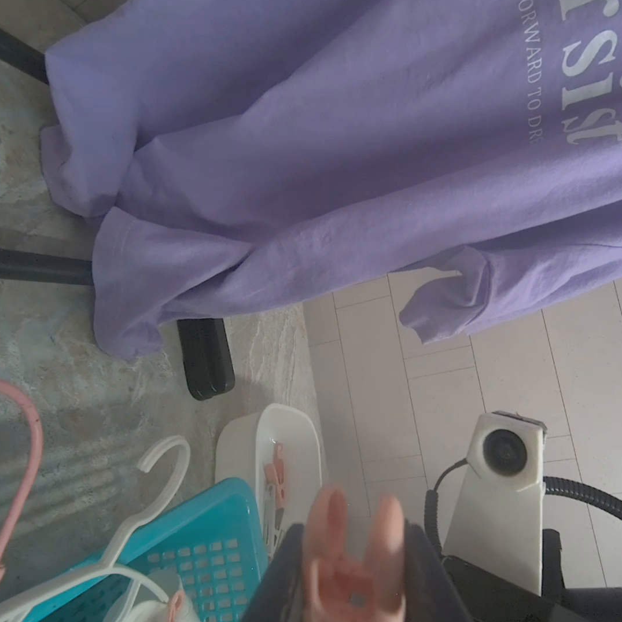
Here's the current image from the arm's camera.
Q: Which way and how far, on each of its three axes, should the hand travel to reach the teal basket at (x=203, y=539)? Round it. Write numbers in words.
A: Twelve centimetres to the left, twenty-one centimetres down, fourteen centimetres forward
